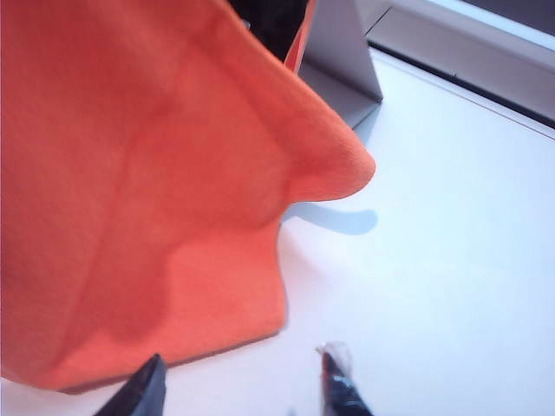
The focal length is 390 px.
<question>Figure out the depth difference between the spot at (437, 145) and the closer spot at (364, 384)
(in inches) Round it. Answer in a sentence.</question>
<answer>Relative to the spot at (364, 384), the spot at (437, 145) is further back by 5 in.</answer>
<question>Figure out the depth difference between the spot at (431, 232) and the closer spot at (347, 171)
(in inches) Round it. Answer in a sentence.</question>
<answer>Relative to the spot at (347, 171), the spot at (431, 232) is further back by 4 in.</answer>
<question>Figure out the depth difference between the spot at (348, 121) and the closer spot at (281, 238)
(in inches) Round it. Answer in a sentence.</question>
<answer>Relative to the spot at (281, 238), the spot at (348, 121) is further back by 3 in.</answer>
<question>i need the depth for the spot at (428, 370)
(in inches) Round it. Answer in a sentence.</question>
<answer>The spot at (428, 370) appears at a camera distance of 11 in.</answer>
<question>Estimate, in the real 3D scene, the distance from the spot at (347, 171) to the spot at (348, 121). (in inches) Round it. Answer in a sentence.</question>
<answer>A straight line from the spot at (347, 171) to the spot at (348, 121) would be 7 in long.</answer>
